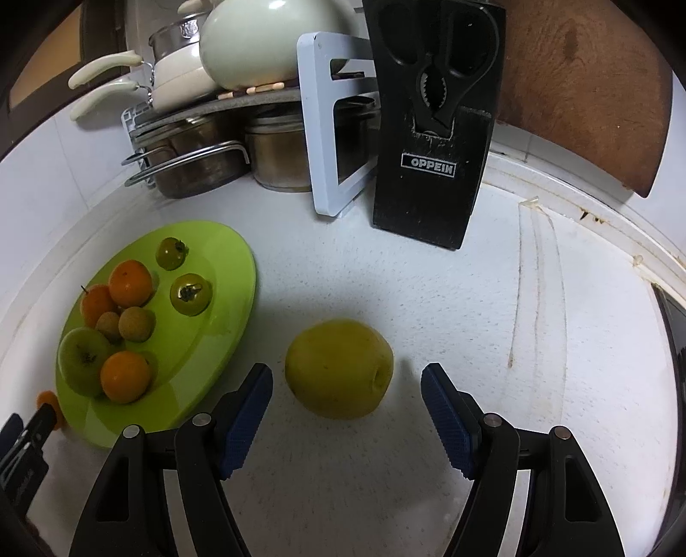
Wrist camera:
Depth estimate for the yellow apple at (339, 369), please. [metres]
0.103 m.
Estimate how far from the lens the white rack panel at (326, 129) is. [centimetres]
16.6 cm.
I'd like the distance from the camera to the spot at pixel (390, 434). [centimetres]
12.3 cm.
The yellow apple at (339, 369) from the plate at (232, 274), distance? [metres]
0.119 m.
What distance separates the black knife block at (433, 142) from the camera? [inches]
6.3 in.
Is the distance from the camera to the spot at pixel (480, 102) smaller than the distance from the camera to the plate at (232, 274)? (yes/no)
Yes.
